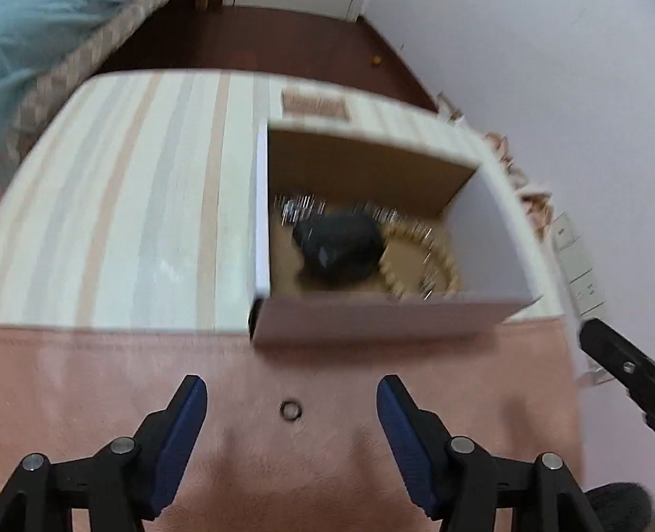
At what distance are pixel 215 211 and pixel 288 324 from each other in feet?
0.37

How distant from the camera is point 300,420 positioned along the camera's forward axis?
6.90 inches

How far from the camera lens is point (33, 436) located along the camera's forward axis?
0.12 metres

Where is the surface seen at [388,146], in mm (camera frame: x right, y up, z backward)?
(44, 84, -218)

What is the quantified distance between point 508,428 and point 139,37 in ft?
6.47

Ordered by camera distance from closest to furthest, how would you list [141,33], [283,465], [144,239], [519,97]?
[283,465] → [144,239] → [519,97] → [141,33]

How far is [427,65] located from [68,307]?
1.62 meters

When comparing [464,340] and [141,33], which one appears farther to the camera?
[141,33]

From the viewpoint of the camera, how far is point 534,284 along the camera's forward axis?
0.627 feet

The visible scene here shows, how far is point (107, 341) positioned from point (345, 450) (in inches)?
6.29

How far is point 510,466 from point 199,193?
0.820 ft

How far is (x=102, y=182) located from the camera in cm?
21.6

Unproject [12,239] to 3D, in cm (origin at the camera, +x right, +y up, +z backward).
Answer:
(-24.4, 2.9, -16.7)

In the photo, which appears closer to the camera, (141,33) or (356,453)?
(356,453)

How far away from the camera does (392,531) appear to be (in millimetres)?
152

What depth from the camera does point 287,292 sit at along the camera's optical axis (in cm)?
21.2

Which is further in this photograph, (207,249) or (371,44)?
(371,44)

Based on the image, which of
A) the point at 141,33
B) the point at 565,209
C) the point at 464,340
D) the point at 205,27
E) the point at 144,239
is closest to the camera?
the point at 144,239

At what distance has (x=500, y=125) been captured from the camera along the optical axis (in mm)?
920

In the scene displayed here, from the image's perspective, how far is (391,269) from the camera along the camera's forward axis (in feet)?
0.80

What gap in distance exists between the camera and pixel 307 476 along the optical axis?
15.9 cm

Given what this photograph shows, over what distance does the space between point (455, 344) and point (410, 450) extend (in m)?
0.17

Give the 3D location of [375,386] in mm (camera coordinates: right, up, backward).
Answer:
(32, -76, -199)
